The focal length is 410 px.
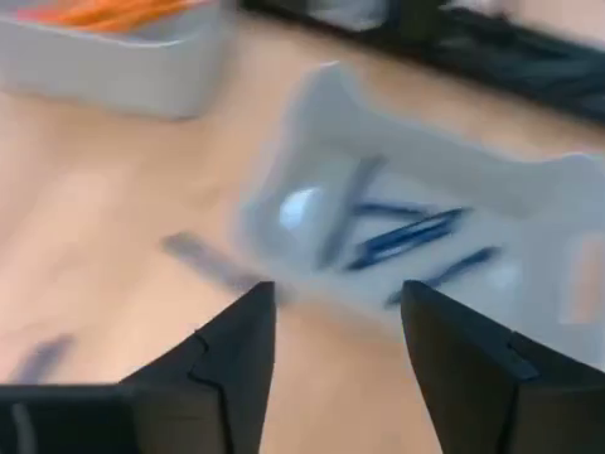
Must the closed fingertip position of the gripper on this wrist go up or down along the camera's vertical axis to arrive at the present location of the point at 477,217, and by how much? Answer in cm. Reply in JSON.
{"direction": "up", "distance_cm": 2.7}

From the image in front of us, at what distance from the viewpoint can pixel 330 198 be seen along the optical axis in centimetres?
28.7

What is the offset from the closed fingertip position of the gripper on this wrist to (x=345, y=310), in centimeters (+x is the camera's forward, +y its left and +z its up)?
(14.7, -1.7, -3.3)

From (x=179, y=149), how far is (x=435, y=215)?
0.189 meters

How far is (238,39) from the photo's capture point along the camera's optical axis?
34.1cm

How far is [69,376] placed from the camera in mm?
233

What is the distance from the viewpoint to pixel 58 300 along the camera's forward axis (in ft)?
0.819

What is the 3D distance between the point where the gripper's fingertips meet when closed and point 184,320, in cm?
16.6

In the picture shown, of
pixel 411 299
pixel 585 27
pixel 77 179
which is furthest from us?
pixel 585 27

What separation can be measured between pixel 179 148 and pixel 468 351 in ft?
0.877

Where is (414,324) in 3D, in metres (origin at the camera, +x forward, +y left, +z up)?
(0.096, -0.026, -0.023)

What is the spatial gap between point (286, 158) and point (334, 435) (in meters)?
0.184

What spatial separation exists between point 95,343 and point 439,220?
0.235 m

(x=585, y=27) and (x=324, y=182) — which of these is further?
(x=585, y=27)

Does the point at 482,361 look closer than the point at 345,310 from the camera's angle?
Yes

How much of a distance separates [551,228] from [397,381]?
15.6 centimetres

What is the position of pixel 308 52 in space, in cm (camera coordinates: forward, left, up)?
(33.9, -0.5, 14.5)

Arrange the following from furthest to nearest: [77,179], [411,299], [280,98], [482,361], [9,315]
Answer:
[280,98], [77,179], [9,315], [411,299], [482,361]

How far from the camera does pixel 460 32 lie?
32.6 cm

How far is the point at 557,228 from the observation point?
286 millimetres

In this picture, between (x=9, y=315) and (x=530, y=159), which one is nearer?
(x=9, y=315)

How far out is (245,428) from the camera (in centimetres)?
7.3

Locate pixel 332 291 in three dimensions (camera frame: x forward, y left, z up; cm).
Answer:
(26.0, -1.9, -4.1)

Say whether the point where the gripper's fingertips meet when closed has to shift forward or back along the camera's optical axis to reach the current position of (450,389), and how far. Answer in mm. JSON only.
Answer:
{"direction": "back", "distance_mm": 31}

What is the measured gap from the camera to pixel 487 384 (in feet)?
0.216

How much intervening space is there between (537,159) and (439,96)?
0.292ft

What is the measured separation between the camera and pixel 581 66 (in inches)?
12.11
